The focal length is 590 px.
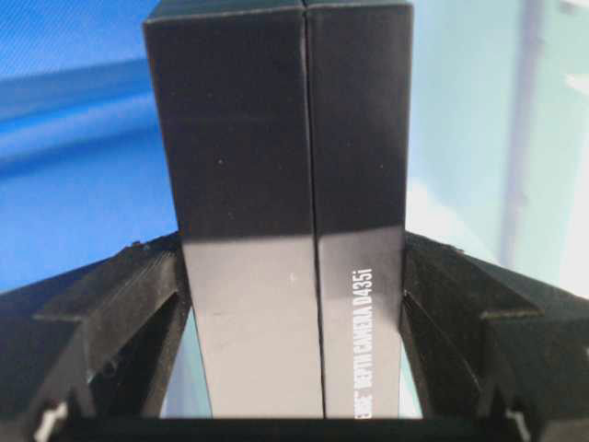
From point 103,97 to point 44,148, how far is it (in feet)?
0.124

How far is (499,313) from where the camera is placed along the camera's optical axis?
9.5cm

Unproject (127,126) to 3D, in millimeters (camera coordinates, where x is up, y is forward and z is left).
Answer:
(42, 273, 73)

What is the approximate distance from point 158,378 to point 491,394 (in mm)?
75

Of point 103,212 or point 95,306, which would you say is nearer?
point 95,306

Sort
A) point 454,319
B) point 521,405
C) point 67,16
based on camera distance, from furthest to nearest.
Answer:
point 67,16 → point 454,319 → point 521,405

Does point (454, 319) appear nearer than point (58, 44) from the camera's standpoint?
Yes

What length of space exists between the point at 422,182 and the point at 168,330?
0.581 ft

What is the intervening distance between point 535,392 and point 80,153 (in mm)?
238

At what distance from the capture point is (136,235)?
0.299 meters

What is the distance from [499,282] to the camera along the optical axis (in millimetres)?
109

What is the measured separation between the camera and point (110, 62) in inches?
10.14

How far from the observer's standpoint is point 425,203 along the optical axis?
0.281m

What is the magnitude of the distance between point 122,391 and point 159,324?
18mm

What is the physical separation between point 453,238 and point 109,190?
0.536 feet

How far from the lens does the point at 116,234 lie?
29.7cm

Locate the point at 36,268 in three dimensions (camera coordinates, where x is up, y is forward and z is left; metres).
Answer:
(-0.027, 0.301, 0.128)

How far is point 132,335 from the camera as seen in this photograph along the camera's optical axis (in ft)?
0.380

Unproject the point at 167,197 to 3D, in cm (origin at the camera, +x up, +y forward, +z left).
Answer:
(0.9, 29.0, 5.8)

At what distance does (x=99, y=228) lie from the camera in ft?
0.963

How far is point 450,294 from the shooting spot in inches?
4.29

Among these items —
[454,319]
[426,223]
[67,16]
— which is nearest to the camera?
[454,319]

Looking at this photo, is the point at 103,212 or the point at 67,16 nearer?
the point at 67,16
